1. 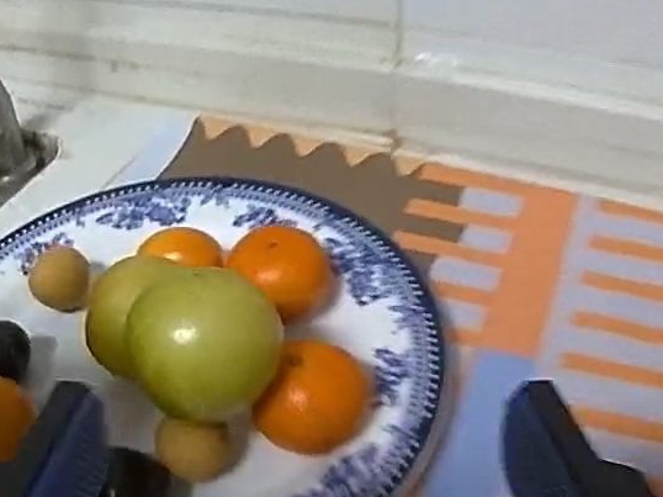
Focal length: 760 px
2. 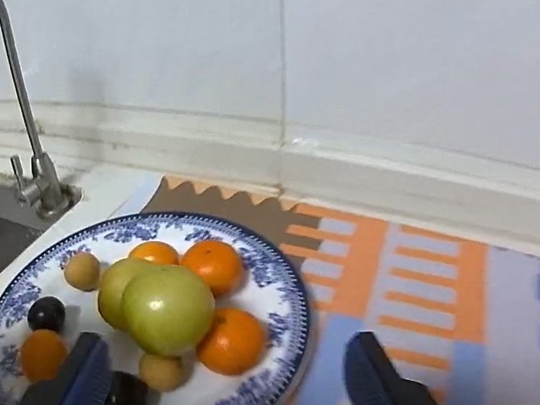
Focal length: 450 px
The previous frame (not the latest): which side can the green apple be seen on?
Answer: left
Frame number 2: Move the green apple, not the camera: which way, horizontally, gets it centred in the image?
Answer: right
